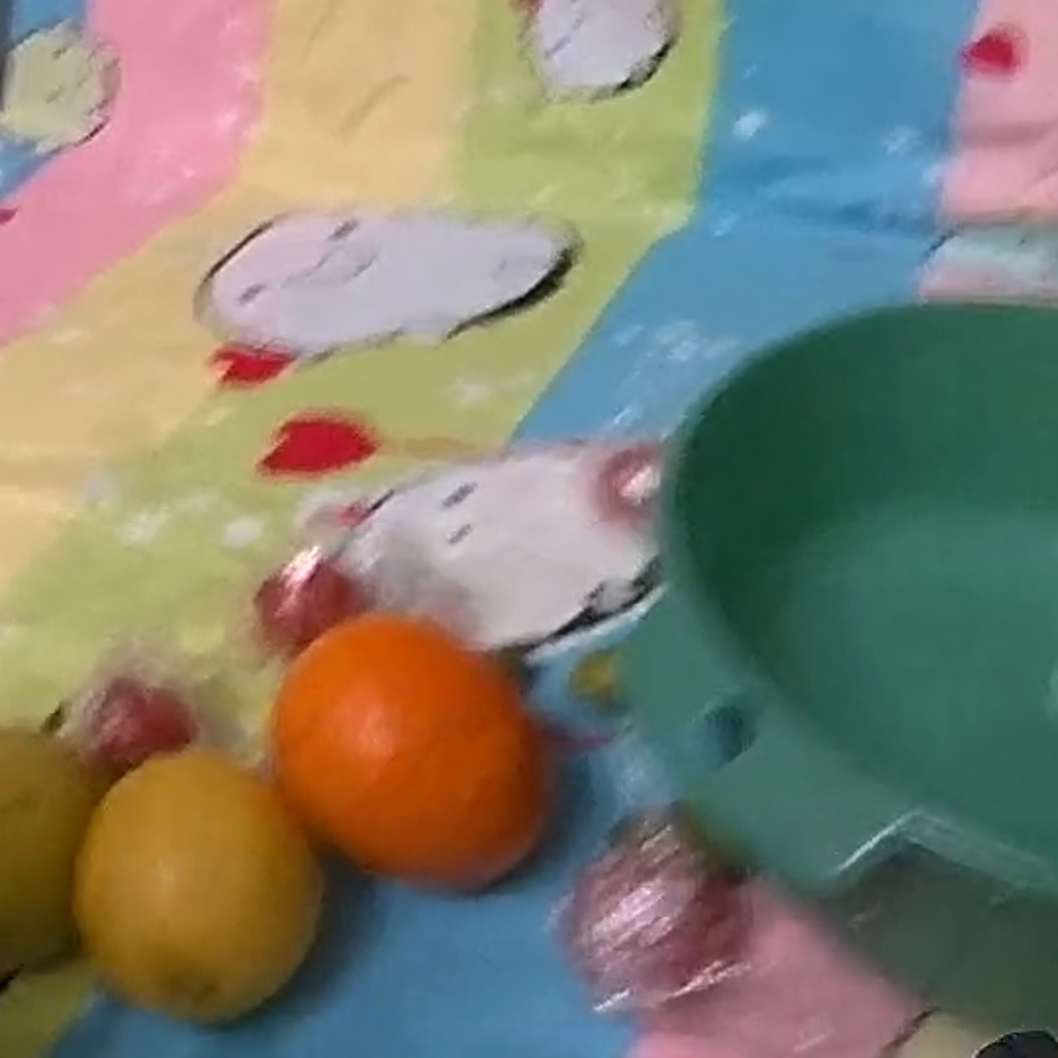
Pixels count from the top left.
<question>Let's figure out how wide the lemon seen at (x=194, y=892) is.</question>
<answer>~2.1 in.</answer>
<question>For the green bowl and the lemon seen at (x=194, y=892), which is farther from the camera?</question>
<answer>The green bowl.</answer>
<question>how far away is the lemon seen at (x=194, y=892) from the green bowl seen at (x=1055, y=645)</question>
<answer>~9.3 in.</answer>
